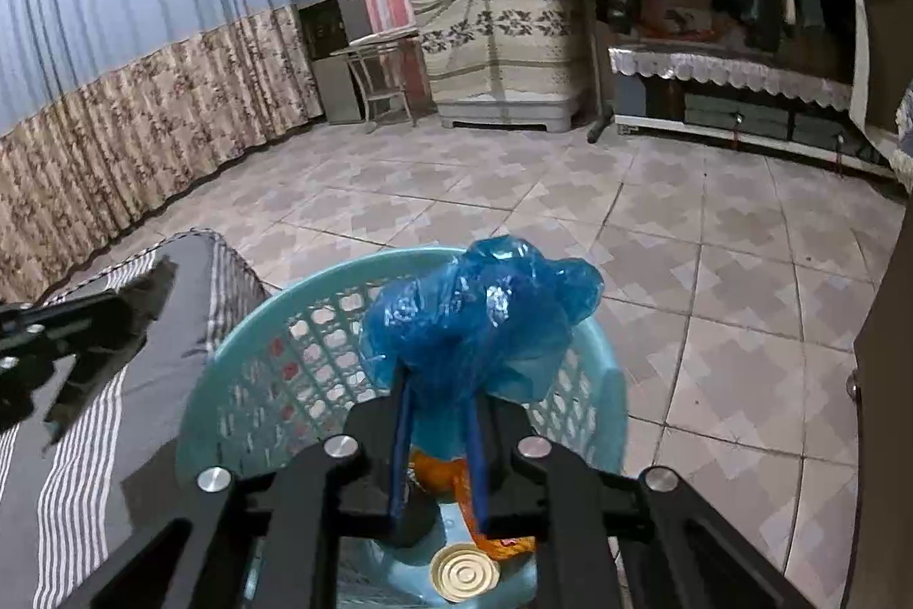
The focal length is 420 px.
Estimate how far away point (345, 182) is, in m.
1.85
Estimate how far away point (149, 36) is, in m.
1.83
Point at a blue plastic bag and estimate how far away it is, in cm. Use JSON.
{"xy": [492, 320], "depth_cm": 10.7}
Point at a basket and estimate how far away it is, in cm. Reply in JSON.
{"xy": [281, 384], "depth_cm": 28.9}
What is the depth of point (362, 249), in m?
1.33
